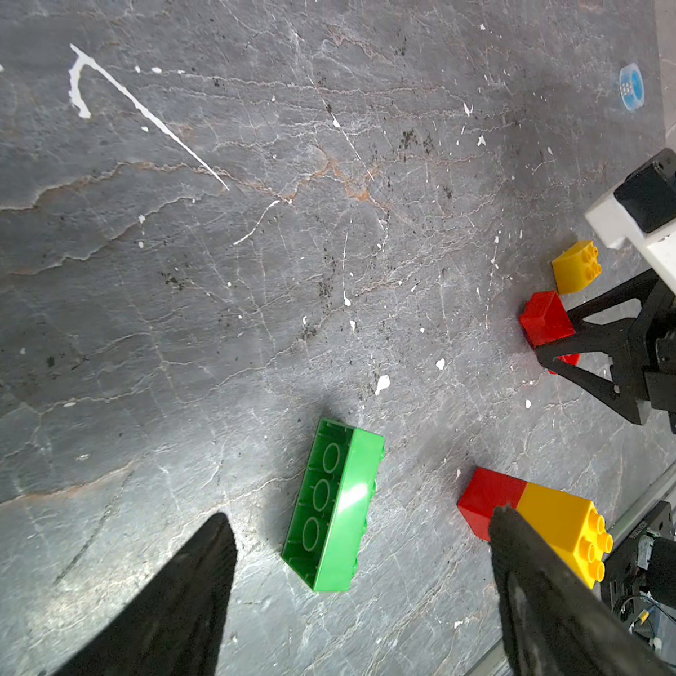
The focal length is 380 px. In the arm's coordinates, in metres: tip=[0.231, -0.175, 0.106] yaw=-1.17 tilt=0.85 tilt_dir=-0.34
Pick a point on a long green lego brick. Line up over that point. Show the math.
Long green lego brick: pixel (326, 533)
Going straight down, the gripper lands at: (238, 465)
Offset right in the image ~ 0.029 m
Offset up in the image ~ -0.025 m
Image right, in the arm's axes = (cos(yaw), sin(yaw)) = (cos(-1.17), sin(-1.17)) = (0.390, -0.921)
Image up, in the arm's axes = (-sin(yaw), cos(yaw)) = (0.921, 0.390)
Move = offset right * image right + offset up * image up = 0.029 * (0.390, -0.921) + (-0.025) * (0.921, 0.390) = (-0.012, -0.036) m
Target = tip + move = (0.231, -0.175) + (-0.012, -0.036) = (0.219, -0.211) m
Distance to move = sqrt((-0.012)**2 + (-0.036)**2) = 0.038 m
Lined up already (within 0.02 m)? 0.038 >= 0.02, so no
